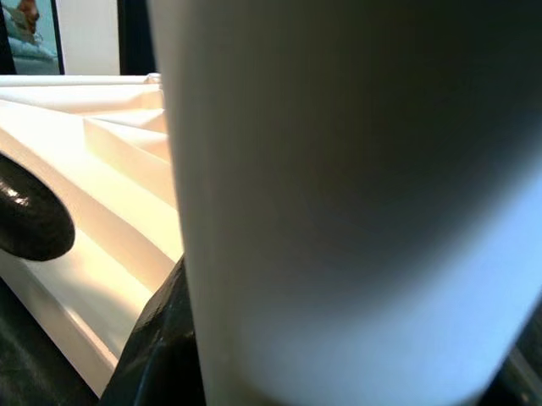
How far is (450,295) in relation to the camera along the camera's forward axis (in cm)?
5.5

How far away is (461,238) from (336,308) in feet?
0.072

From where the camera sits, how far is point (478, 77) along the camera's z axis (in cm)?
4.2

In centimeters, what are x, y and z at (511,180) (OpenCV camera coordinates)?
(3.5, -0.3, 4.9)

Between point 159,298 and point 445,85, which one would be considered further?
point 159,298

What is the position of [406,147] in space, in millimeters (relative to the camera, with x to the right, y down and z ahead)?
(18, -7, 45)

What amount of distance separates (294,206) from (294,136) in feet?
0.033

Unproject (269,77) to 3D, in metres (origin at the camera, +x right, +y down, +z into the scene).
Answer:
(0.000, -0.016, 0.044)

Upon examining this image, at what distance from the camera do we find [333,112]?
0.143 feet

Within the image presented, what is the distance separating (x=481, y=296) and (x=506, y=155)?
2.4 centimetres

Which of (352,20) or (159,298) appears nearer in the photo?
(352,20)

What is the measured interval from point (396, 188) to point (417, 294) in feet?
0.062

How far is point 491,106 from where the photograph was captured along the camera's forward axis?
4.4cm

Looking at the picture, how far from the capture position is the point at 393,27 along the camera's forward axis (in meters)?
0.040

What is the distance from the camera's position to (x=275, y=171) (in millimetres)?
48

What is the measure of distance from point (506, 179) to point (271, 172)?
0.110 feet

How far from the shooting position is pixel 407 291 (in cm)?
5.4

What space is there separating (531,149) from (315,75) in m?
0.032

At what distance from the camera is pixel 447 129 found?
45 mm

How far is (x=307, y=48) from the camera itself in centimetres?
4.2
